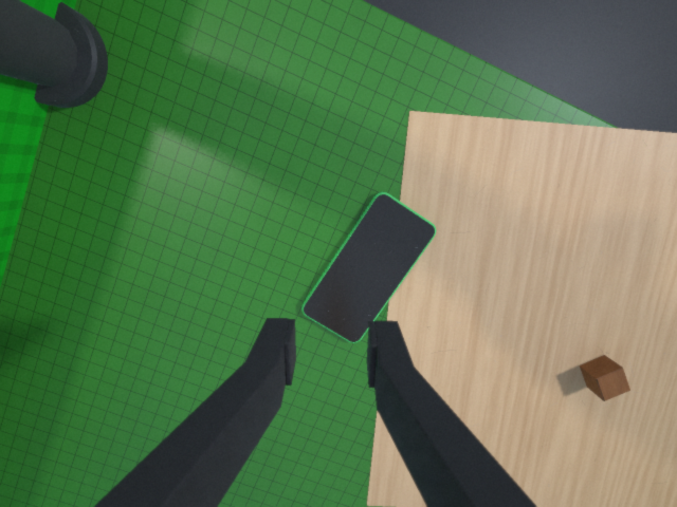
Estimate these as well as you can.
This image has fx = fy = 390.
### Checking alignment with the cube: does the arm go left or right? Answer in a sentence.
To line up with the cube, the gripper must shift right.

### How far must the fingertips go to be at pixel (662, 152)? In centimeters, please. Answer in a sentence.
From the end effector fingertips to pixel (662, 152) it is 44.7 centimetres.

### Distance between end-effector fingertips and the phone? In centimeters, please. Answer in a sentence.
The separation between the fingertips and the phone measures 27.6 centimetres.

